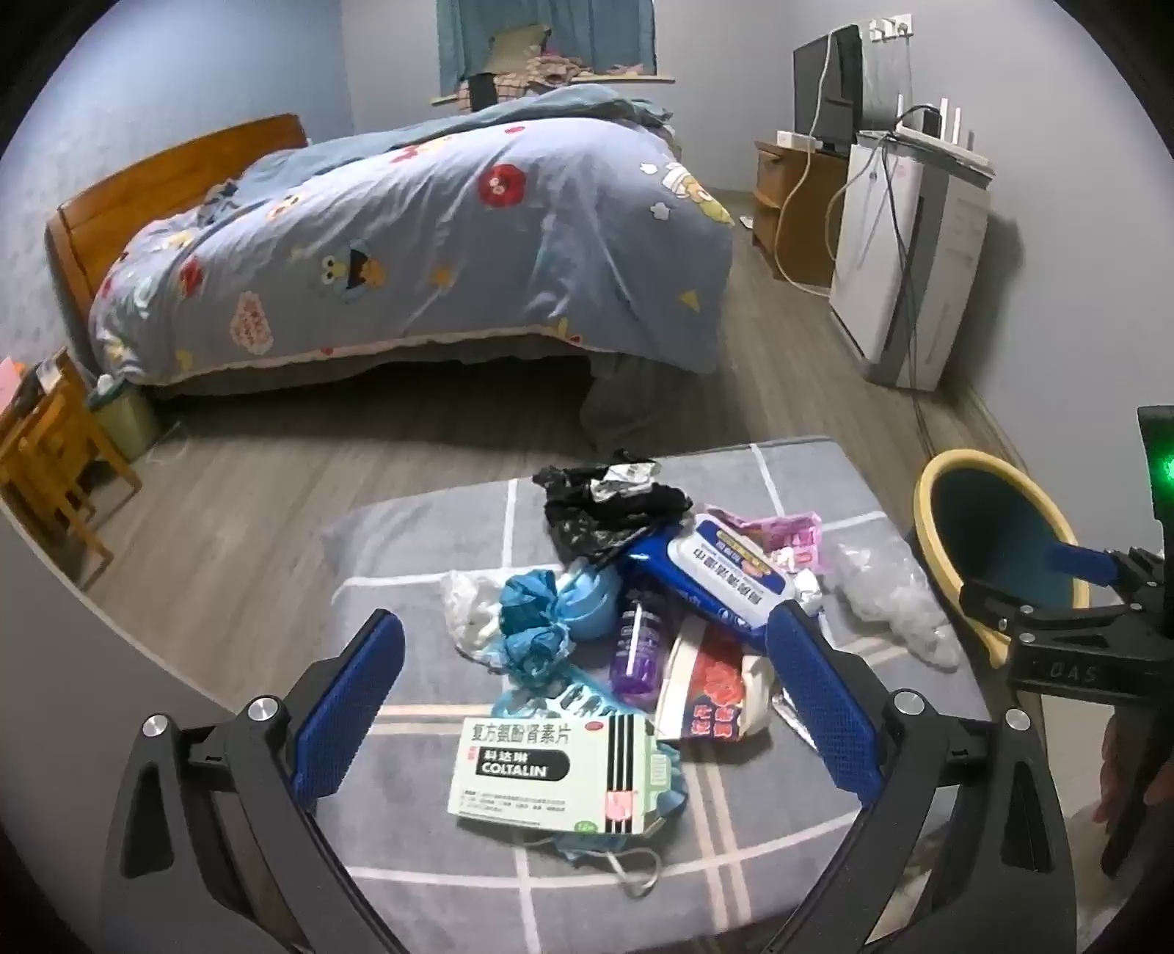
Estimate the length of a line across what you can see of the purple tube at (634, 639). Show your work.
Physical size: about 3.1 cm
Endpoints: (618, 637), (663, 645)
Size in the image = sqrt((663 - 618)^2 + (645 - 637)^2) = 46 px
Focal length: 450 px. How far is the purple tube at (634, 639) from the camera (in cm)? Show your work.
Depth = focal length * physical size / size in the image = 450 * 3.1 / 46 = 30.3 cm
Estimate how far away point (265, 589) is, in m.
0.613
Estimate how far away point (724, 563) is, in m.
0.307
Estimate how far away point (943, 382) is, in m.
0.910
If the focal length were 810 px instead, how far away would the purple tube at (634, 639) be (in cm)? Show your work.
Depth = focal length * physical size / size in the image = 810 * 3.1 / 46 = 54.6 cm
